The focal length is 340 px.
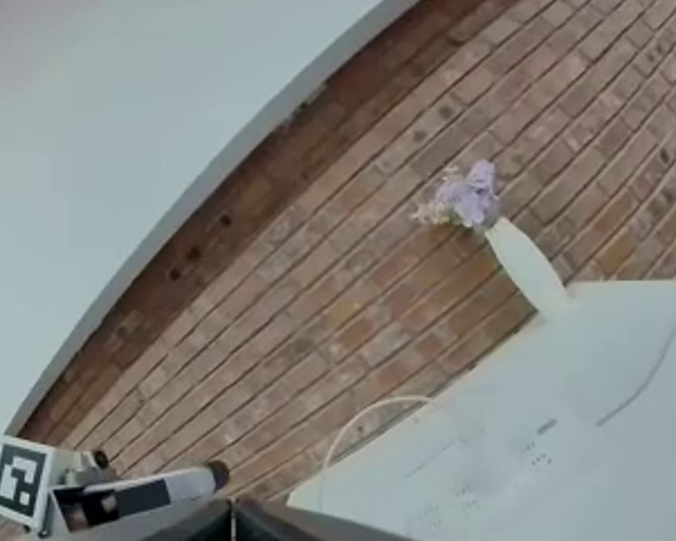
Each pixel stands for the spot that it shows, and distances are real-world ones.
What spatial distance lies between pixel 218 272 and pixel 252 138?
330 millimetres

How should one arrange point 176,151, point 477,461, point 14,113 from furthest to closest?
point 14,113
point 176,151
point 477,461

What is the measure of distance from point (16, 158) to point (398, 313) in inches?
46.42

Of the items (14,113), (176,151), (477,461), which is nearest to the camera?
(477,461)

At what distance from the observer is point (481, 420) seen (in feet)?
1.71

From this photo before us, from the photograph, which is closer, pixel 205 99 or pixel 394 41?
pixel 205 99

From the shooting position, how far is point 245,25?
2.274 feet

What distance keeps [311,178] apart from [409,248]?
272mm

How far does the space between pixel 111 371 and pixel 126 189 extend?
1.807 ft

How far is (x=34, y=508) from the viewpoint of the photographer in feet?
0.47

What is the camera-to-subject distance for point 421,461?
0.53 meters

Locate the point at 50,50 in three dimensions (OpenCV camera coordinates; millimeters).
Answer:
(-822, -755, 754)

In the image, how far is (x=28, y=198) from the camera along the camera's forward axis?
723 mm

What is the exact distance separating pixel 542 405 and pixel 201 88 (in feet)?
2.82

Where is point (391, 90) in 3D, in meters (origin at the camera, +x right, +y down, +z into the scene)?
(0.140, -0.419, 0.803)

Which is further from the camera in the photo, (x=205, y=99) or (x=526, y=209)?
(x=526, y=209)

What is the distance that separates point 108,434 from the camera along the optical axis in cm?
81.4

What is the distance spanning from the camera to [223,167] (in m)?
0.73

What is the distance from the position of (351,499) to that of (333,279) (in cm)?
46.1

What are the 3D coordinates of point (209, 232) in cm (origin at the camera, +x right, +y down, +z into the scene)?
(-31.5, -10.4, 82.0)

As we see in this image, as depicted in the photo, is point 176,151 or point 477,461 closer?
point 477,461

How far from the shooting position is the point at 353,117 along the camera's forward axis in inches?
31.76

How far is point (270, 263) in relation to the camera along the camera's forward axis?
2.627 ft
